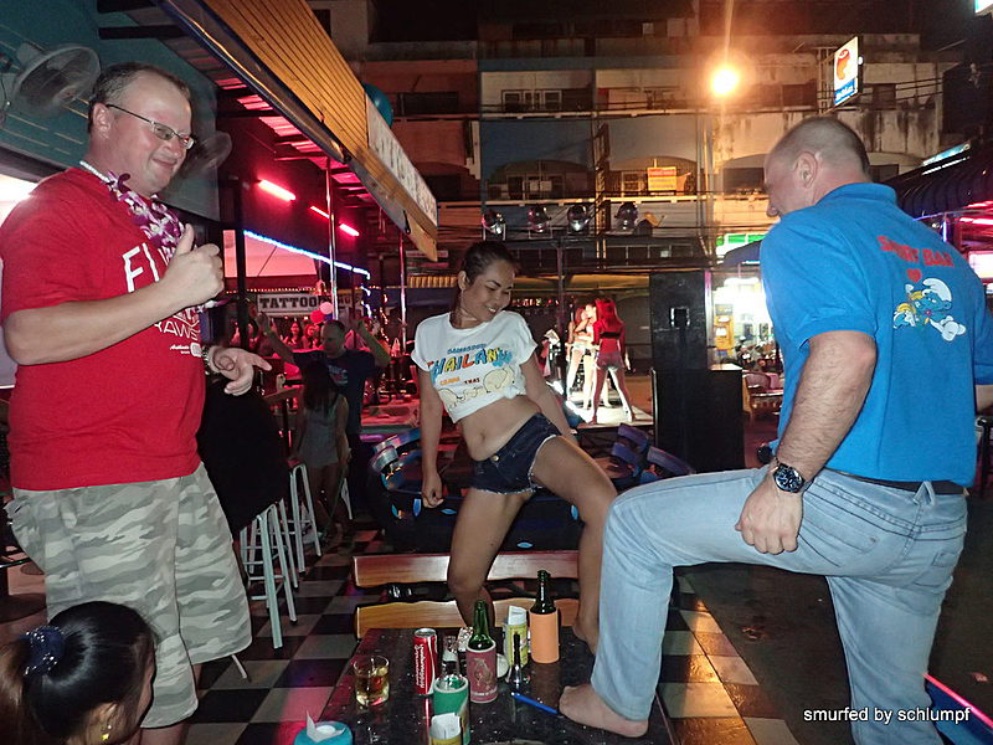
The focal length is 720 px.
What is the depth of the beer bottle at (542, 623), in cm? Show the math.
Edge pixels: (542, 570), (545, 664)
Actual size ≈ 25.9 cm
Size in the image = √((545 - 542)² + (664 - 570)²) = 94 px
Depth = focal length · actual size / size in the image = 720 · 25.9 / 94 = 198.4 cm
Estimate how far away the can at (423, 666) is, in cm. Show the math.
Edge pixels: (425, 627), (425, 695)
Actual size ≈ 17.0 cm
Size in the image = 695 - 627 = 68 px
Depth = focal length · actual size / size in the image = 720 · 17.0 / 68 = 180.0 cm
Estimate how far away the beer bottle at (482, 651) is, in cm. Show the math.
Edge pixels: (482, 599), (482, 703)
Actual size ≈ 25.6 cm
Size in the image = 703 - 599 = 104 px
Depth = focal length · actual size / size in the image = 720 · 25.6 / 104 = 177.2 cm
